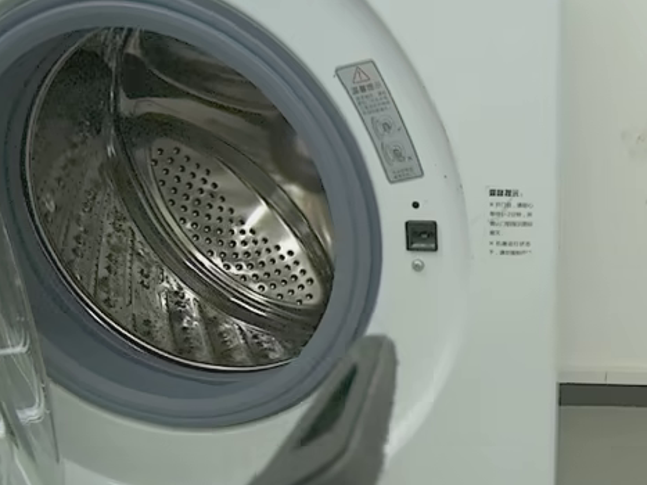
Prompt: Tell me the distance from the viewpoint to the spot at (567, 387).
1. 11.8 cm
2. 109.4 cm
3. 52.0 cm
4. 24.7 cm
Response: 2. 109.4 cm

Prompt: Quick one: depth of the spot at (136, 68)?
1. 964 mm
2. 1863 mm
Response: 1. 964 mm

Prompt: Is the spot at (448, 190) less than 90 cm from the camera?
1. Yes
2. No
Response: 1. Yes

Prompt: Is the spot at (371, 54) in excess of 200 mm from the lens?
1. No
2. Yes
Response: 2. Yes

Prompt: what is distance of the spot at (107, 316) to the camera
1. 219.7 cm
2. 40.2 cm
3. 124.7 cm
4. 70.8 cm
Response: 4. 70.8 cm

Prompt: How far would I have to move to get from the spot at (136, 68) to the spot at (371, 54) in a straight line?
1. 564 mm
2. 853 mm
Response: 1. 564 mm

